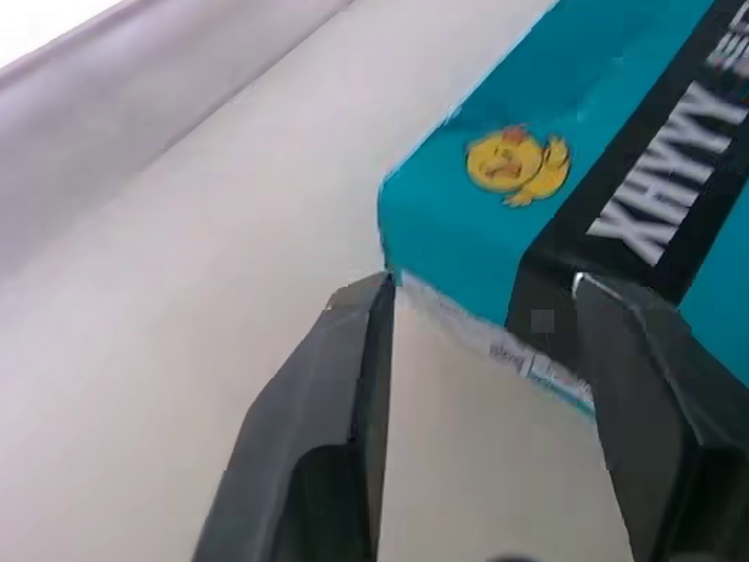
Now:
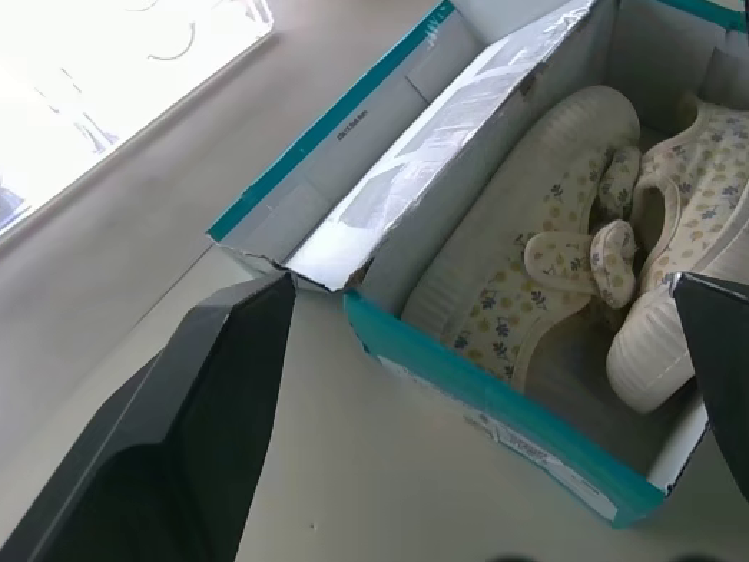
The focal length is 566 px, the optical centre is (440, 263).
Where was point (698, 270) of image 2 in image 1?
hidden
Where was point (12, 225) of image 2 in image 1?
out of view
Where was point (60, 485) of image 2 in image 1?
on the gripper
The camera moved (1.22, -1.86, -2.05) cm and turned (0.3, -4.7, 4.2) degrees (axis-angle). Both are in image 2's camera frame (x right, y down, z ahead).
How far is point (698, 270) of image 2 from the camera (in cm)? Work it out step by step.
Same point in image 1: hidden, so can't triangulate
Depth ≈ 21.3 cm
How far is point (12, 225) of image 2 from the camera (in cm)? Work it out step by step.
Same point in image 1: out of view, so can't triangulate
Depth ≈ 32.1 cm
